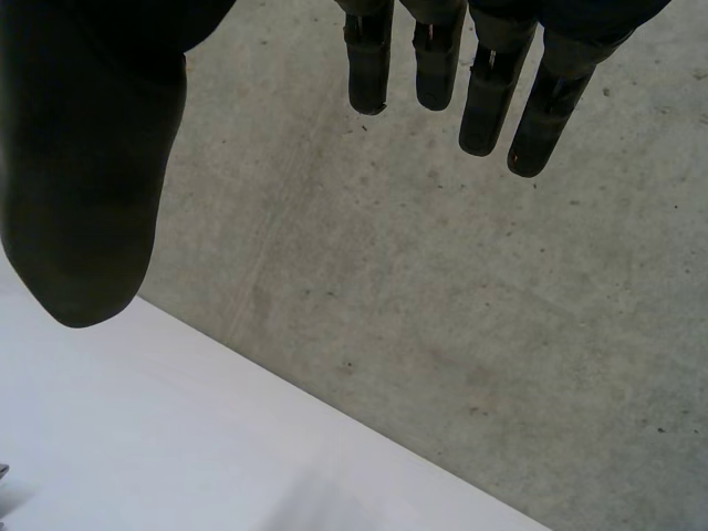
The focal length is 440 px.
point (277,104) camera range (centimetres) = 69.9
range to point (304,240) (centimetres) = 70.6
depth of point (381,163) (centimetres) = 66.7
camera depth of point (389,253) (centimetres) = 67.5
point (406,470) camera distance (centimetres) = 64.6
